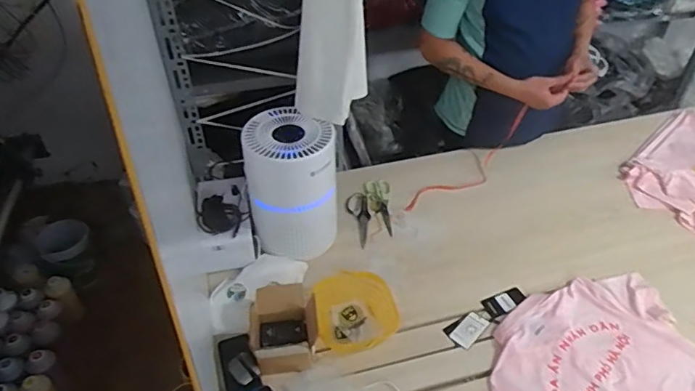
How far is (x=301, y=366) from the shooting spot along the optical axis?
3.380ft

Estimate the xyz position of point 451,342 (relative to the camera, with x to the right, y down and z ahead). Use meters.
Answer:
(0.216, 0.304, 1.084)

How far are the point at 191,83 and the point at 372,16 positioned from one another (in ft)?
3.54

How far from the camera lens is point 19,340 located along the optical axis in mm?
1778

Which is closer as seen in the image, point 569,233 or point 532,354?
point 532,354

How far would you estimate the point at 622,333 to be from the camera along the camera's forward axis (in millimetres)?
1086

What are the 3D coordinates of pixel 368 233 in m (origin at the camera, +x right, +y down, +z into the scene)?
(0.051, 0.094, 1.294)

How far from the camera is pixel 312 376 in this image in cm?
101.4

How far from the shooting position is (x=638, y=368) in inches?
40.57

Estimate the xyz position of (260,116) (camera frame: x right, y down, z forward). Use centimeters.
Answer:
(-18.7, -16.9, 112.3)

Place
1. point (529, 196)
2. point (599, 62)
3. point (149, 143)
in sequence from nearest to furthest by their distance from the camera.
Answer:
point (149, 143)
point (529, 196)
point (599, 62)

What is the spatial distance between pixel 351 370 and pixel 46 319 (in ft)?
4.46

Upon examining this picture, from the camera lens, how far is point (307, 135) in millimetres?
1070

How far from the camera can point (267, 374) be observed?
101.3 centimetres

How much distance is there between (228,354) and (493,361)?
0.52 meters

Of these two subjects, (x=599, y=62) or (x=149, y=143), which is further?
(x=599, y=62)

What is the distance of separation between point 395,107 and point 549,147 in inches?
44.29

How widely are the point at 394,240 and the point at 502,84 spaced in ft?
1.60

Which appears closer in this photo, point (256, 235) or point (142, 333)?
point (256, 235)

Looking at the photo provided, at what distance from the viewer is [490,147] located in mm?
1539

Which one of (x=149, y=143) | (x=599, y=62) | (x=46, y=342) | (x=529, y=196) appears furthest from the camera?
(x=599, y=62)

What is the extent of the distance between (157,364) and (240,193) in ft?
2.86

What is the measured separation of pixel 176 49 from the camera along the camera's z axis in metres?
1.12
